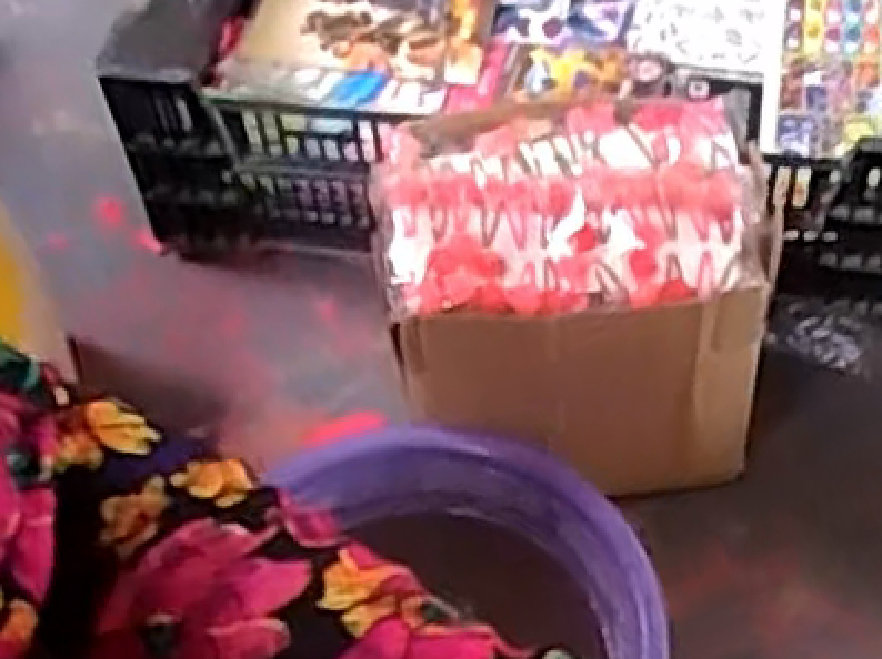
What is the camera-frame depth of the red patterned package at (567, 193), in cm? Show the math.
Opposite edges: (375, 223), (763, 198)
Real size across the line of sight ≈ 23.6 cm
Apparent size = √((763 - 375)² + (223 - 198)²) = 389 px
Focal length ≈ 1360 px
Distance from the camera = focal length × real size / apparent size = 1360 × 23.6 / 389 = 82.5 cm
